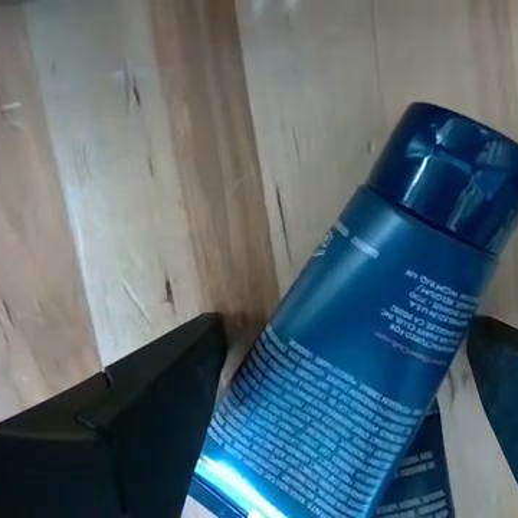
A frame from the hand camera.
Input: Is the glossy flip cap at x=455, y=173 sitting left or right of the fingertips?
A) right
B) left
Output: A
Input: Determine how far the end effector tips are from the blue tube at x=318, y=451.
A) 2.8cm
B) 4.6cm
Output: A
